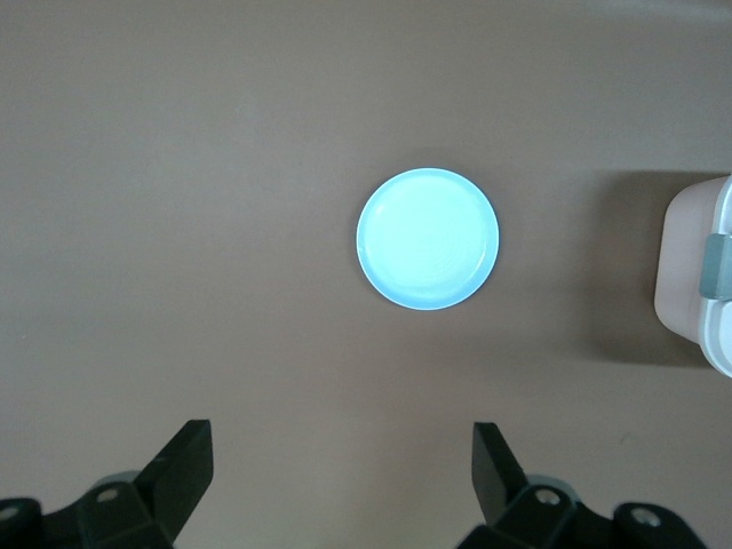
Does the point at (154, 358) fall at a range of less than 500 mm from the camera? Answer yes or no.

no

Tell me the distance from the viewpoint to the point at (212, 247). Use a full sentence.

The point at (212, 247) appears at a camera distance of 621 mm.

I want to know how far the point at (312, 301) is from the point at (212, 247). Use a full sentence.

The 3D distance between the point at (312, 301) and the point at (212, 247) comes to 160 mm.

What's the spatial distance between the point at (478, 259) and the point at (154, 358)? Use a full sentence.

distance from the point at (478, 259) to the point at (154, 358) is roughly 485 mm

Work out how far the point at (654, 97) is from the camera's viewpoint. Use a full sentence.

The camera sees the point at (654, 97) at a depth of 564 mm.

Let me know the depth of the point at (31, 162). Use a full sentence.

The point at (31, 162) sits 620 mm from the camera.

